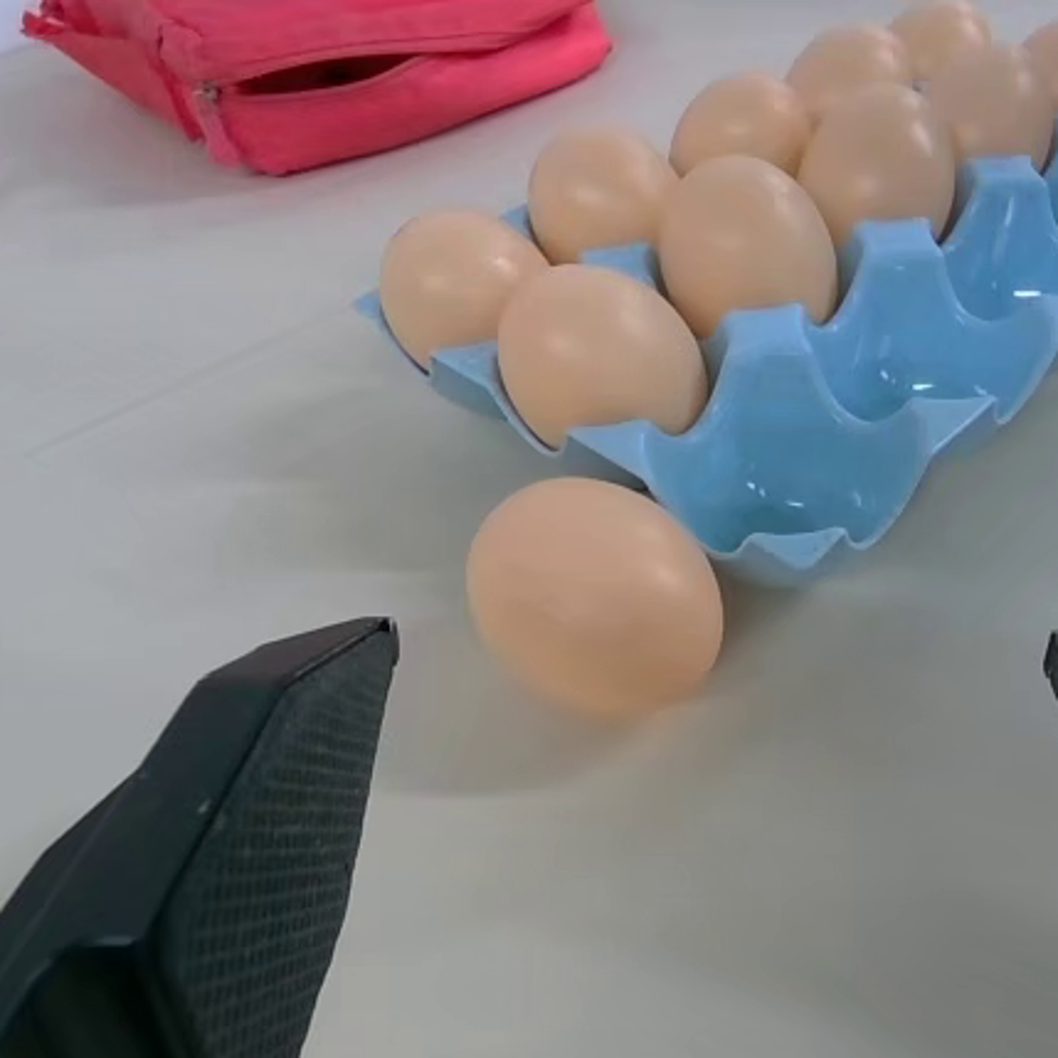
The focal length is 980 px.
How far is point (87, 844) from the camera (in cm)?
6.2
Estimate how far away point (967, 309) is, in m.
0.242
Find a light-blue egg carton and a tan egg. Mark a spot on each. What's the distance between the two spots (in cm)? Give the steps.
Light-blue egg carton: pixel (817, 437), depth ≈ 20.6 cm
Tan egg: pixel (593, 593), depth ≈ 16.3 cm
Gap in the image plane ≈ 5.5 cm
Depth gap = 20.6 - 16.3 = 4.3 cm
Distance = sqrt(gap in the image plane^2 + depth gap^2) = sqrt(5.5^2 + 4.3^2) = 7.0 cm
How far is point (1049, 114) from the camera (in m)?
0.270
